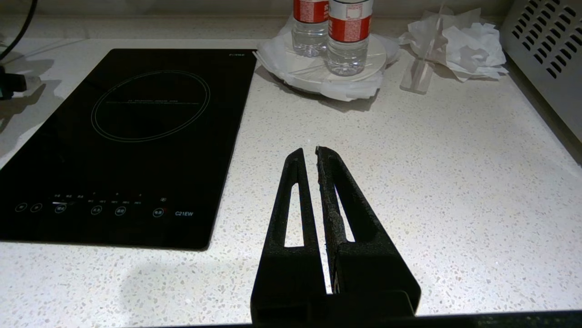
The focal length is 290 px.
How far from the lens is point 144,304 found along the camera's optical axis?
0.284 metres

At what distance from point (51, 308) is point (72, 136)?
0.823 feet

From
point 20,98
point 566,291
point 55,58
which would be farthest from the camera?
point 55,58

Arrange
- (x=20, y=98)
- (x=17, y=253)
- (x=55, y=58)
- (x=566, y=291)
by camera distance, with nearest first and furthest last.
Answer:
1. (x=566, y=291)
2. (x=17, y=253)
3. (x=20, y=98)
4. (x=55, y=58)

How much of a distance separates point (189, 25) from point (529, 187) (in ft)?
2.162

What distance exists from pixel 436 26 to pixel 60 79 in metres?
0.680

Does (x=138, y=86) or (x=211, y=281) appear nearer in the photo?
(x=211, y=281)

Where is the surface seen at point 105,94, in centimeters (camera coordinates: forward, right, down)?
(49.9, -31.6, -11.9)

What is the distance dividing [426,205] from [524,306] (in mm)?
128

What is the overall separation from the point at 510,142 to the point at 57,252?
591 mm

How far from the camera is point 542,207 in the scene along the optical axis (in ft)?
1.135

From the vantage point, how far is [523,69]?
0.483 m

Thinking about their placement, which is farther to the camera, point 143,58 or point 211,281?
point 143,58

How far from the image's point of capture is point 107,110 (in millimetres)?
471

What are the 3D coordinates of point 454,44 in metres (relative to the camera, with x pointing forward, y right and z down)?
(0.498, 0.279, -0.205)

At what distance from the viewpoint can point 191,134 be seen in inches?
16.92

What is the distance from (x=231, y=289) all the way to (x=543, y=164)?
1.397ft

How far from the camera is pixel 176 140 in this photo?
42.2 cm

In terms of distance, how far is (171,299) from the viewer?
287mm

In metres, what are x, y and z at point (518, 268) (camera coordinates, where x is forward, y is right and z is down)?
(0.300, 0.234, 0.106)

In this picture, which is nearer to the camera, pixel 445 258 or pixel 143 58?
pixel 445 258

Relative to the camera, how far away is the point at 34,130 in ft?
1.467

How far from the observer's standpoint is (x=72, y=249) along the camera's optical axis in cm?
32.2
